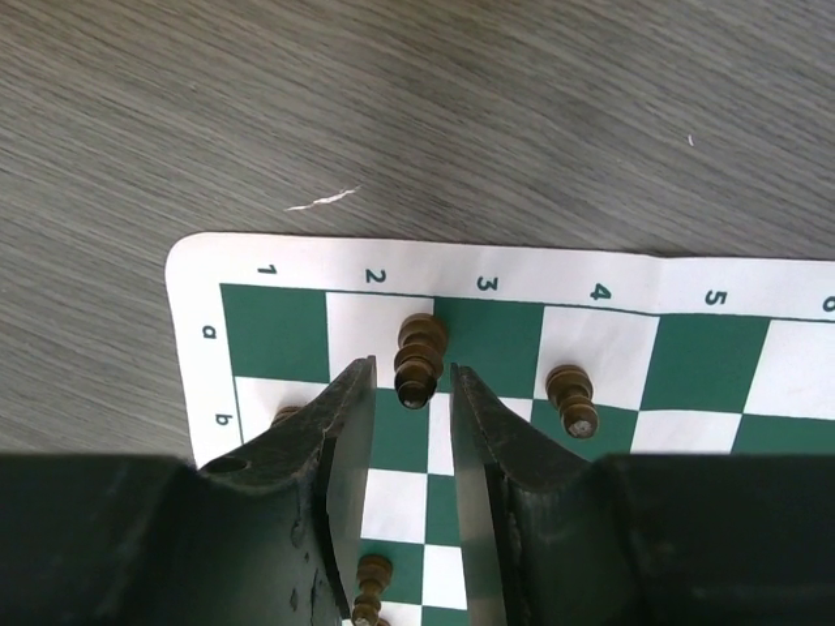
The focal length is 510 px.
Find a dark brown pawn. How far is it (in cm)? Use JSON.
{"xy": [569, 390], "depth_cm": 16.8}
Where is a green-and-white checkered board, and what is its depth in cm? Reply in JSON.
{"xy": [706, 355], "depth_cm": 17.1}
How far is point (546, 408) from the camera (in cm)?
18.4
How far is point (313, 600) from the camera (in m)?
0.075
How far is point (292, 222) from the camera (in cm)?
16.7
